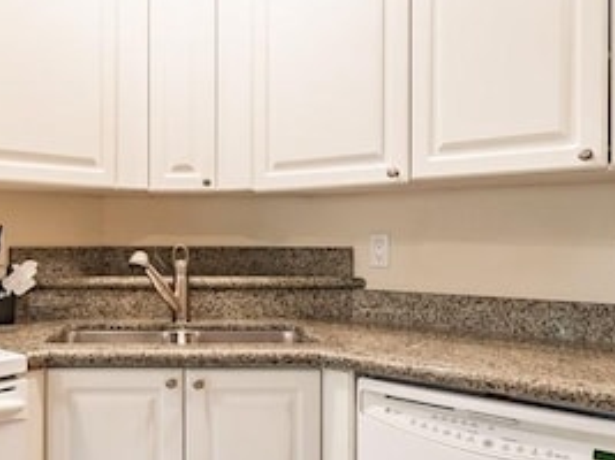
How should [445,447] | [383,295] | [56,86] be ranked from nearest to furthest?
[445,447] < [56,86] < [383,295]

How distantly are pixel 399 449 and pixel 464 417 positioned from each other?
17 cm

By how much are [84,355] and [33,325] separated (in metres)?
0.51

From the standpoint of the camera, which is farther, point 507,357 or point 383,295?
point 383,295

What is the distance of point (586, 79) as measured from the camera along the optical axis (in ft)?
5.45

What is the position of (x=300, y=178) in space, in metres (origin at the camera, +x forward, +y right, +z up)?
(2.08, -0.03, 0.15)

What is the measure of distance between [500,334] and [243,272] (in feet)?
2.94

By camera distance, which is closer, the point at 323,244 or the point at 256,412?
the point at 256,412

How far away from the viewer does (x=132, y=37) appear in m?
2.11

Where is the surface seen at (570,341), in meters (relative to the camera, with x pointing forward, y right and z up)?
(1.96, 0.66, -0.29)

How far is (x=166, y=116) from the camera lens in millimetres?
2159

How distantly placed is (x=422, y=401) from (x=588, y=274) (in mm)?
673

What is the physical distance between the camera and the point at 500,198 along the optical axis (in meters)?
2.12

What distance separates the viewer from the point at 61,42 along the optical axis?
1928 mm

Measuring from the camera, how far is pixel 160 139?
2150mm

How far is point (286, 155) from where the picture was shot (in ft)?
6.89

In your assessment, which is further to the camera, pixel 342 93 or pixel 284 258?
pixel 284 258

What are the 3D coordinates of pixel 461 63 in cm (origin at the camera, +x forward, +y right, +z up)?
(182, 37, 41)

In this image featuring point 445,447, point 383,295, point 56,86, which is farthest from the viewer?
point 383,295

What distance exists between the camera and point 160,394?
166 cm

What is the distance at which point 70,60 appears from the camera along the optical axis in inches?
76.8

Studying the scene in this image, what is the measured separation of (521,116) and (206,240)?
3.98 feet

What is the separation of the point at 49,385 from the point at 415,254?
1.19m
